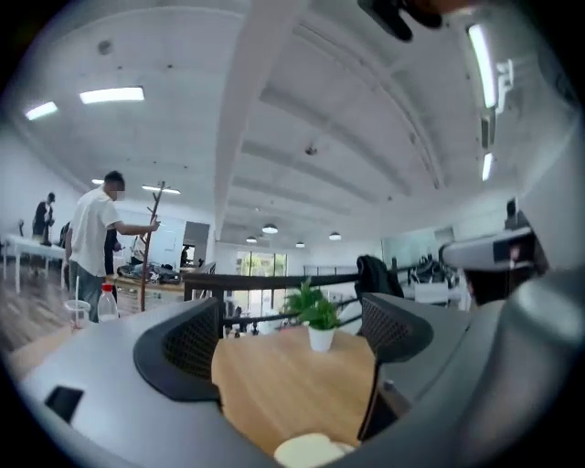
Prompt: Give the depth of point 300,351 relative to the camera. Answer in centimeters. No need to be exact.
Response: Roughly 45 centimeters from the viewpoint.

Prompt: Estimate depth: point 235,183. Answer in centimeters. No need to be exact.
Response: Around 447 centimeters.

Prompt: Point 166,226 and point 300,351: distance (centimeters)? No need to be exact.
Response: The distance is about 608 centimeters.

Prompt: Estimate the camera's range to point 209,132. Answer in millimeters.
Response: Close to 2441 millimeters.

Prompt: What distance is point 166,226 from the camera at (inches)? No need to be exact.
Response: Looks like 164 inches.

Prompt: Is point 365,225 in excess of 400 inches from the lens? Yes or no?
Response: no

